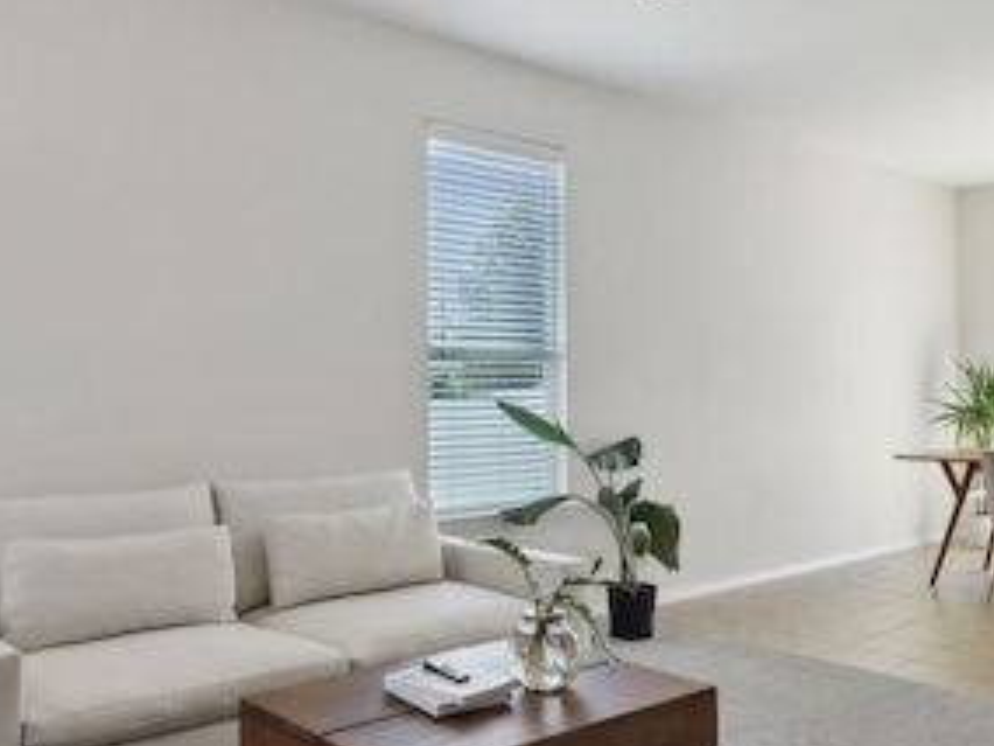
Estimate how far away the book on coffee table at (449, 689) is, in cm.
235.5
